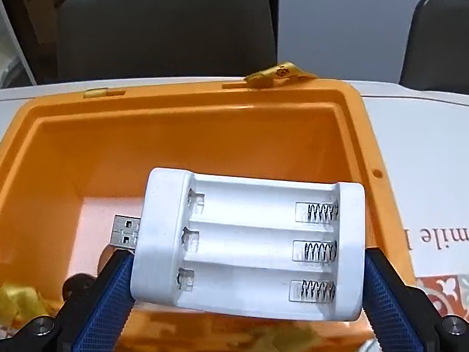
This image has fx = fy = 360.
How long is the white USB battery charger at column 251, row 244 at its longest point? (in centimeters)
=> 7.3 centimeters
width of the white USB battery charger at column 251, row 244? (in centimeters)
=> 4.7 centimeters
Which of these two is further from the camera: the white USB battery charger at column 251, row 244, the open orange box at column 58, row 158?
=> the open orange box
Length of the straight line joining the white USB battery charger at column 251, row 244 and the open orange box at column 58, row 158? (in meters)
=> 0.272 meters
